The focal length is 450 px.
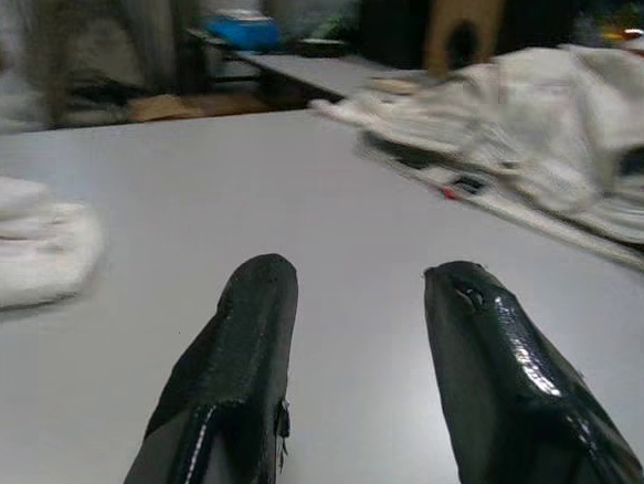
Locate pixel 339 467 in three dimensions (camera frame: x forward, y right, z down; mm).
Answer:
(200, 8, 101)

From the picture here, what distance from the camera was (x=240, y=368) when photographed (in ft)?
0.206

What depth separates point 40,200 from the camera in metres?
0.378

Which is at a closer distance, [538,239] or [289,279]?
[289,279]

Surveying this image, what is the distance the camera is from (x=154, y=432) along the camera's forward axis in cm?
6.1

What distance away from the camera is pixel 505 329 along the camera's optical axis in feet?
0.226

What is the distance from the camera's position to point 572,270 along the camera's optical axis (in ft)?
1.198

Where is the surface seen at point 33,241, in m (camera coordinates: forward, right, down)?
(0.344, -0.219, 0.000)

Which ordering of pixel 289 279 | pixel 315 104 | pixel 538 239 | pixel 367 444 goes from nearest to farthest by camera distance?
1. pixel 289 279
2. pixel 367 444
3. pixel 538 239
4. pixel 315 104

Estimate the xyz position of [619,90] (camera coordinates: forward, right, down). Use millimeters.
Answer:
(497, 329, -168)

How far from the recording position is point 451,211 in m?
0.456

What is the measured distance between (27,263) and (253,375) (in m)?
0.316

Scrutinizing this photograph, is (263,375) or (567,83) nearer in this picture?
(263,375)

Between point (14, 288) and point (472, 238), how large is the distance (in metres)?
0.353

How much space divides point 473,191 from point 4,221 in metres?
0.425

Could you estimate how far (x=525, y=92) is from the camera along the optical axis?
52.5 centimetres

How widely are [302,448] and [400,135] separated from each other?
43.6 cm

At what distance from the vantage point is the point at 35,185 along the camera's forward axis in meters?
0.381

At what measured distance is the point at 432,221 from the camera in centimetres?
43.2

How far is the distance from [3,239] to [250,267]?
336mm

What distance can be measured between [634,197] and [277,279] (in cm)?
43.7

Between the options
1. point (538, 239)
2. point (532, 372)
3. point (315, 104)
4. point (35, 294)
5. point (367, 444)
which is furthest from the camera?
point (315, 104)

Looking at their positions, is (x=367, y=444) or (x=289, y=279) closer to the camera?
(x=289, y=279)
